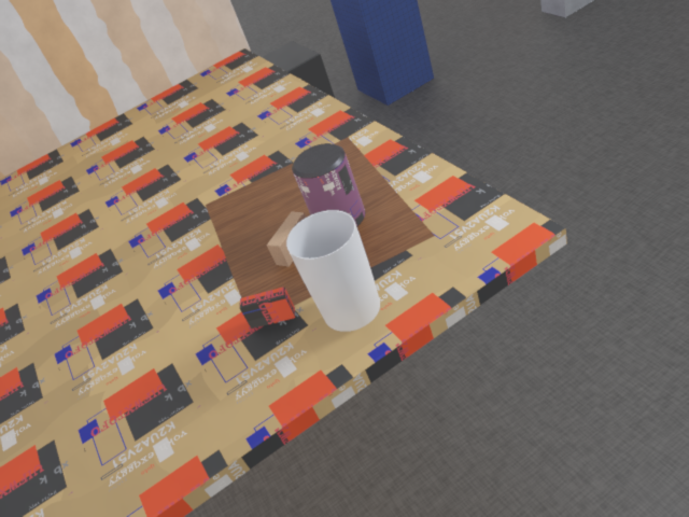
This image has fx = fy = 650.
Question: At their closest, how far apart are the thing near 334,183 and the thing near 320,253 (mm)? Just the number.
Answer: 101

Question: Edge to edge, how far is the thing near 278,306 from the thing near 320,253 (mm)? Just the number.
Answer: 36

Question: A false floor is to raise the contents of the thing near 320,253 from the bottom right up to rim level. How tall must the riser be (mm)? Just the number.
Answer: 120

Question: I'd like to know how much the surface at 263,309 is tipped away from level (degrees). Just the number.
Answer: 90

